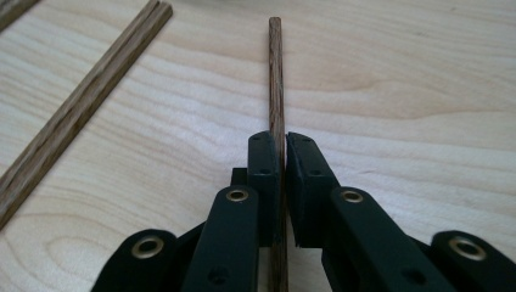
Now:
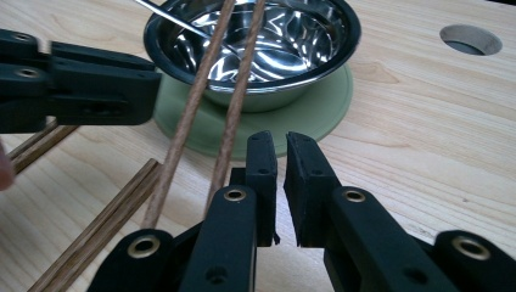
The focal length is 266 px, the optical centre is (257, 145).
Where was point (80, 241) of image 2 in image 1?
[99, 68]
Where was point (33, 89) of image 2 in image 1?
out of view
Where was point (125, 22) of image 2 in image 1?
out of view
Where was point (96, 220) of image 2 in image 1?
[110, 51]
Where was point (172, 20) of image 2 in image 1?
out of view
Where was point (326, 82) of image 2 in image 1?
out of view
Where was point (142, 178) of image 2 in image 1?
[147, 15]
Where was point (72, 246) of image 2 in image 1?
[91, 73]
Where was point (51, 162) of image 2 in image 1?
[38, 17]
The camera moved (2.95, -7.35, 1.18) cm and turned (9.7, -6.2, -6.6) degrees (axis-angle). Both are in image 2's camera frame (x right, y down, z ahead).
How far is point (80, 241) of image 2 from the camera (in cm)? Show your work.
Same point in image 1: (99, 68)
Lens distortion: small
With the camera's turn undone = (99, 68) rotated by (-9.7, 6.2, 6.6) degrees = (147, 103)
Parallax in y = 103 - 241 = -138 px
Pixels from centre = 103 - 145 = -42 px
Depth = (focal length × move down - pixels from centre × move ahead) / parallax = (266 × (-7.35) - (-42) × 1.18) / (-138) = (-1955.1 - (-49.56)) / (-138) = -1905.54 / (-138) = 13.8 cm
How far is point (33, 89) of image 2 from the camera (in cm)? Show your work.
Same point in image 1: out of view, so can't triangulate
Estimated depth ≈ 8.2 cm
